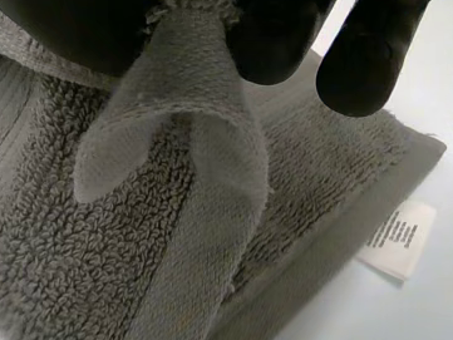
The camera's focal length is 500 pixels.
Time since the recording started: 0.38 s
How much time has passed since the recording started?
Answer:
0.38 s have passed since the recording started.
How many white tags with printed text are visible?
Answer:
One
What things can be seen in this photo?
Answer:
Grey towel fabric, a white printed tag, black gripper fingers, a white surface
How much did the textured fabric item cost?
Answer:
Can't tell from the photo
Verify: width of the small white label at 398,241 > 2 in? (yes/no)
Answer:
No
